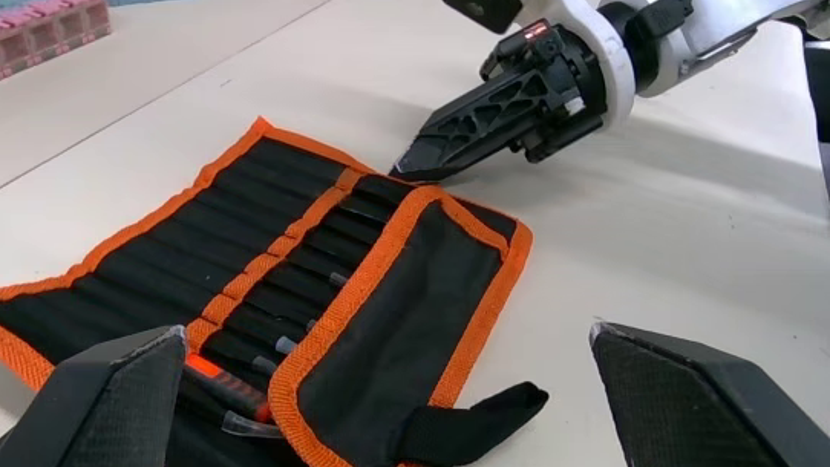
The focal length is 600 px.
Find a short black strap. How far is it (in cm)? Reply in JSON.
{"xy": [443, 438], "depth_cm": 20.0}
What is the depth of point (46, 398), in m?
0.070
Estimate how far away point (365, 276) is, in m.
0.249
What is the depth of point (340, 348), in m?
0.220
